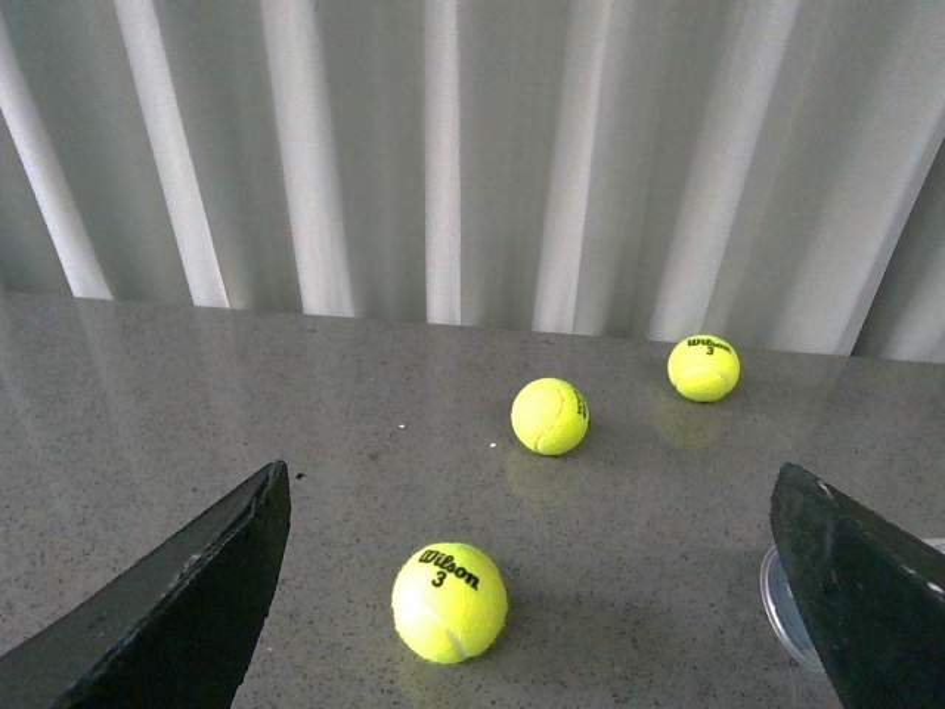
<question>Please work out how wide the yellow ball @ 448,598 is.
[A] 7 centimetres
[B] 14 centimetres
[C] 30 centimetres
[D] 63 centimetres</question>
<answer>[A] 7 centimetres</answer>
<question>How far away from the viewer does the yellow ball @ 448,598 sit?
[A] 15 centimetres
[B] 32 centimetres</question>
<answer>[B] 32 centimetres</answer>
